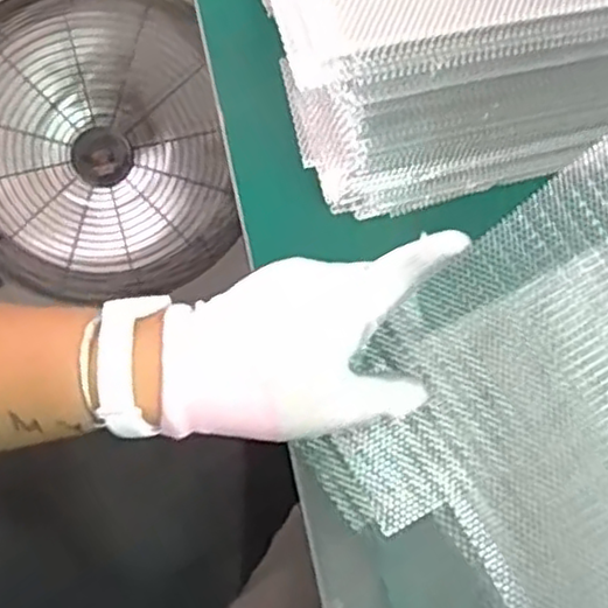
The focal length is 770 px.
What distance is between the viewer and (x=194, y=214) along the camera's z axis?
3.497 ft

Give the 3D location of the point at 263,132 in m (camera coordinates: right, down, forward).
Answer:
(-0.059, -0.250, 1.096)

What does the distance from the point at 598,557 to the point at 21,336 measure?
1.056 ft

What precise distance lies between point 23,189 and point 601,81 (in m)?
0.80

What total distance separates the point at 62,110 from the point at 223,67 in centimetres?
22.5

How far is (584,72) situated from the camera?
1.412 feet

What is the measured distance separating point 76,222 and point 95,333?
70.5cm

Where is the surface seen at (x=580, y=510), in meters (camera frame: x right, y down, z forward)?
(0.151, 0.110, 0.440)

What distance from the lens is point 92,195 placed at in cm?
103.9

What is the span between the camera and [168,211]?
1.06 meters

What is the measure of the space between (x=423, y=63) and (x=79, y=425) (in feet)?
0.81

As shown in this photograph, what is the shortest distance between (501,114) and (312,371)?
0.669 ft

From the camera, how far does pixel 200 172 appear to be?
105.1 cm

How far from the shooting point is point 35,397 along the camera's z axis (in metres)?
0.38

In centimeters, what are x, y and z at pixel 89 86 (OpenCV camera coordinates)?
(-28.5, -28.9, 99.8)

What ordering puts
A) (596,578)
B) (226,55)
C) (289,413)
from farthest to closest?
(226,55)
(596,578)
(289,413)

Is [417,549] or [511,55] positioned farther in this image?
[417,549]

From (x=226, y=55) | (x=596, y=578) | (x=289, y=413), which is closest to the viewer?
(x=289, y=413)

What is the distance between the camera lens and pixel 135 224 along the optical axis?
3.487ft

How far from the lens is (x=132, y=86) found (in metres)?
1.00

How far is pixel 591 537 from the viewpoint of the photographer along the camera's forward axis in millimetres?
438

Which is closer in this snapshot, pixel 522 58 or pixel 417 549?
pixel 522 58

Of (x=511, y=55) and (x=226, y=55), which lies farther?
(x=226, y=55)
